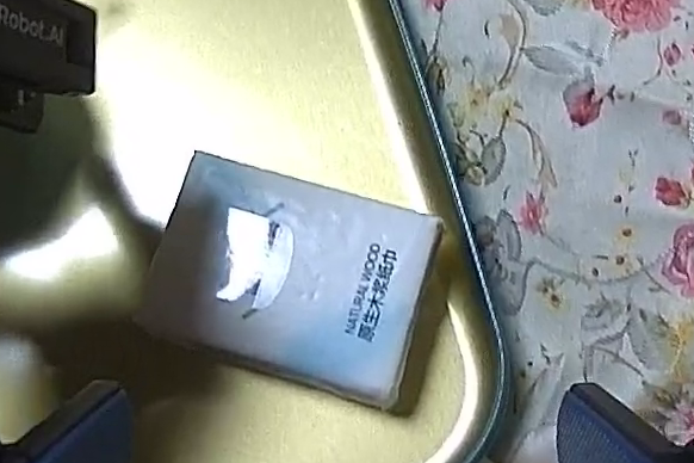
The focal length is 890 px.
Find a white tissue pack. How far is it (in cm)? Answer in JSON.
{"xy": [286, 276], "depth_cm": 23.1}
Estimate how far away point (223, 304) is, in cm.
23.0
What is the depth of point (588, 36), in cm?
22.6
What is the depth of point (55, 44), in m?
0.168
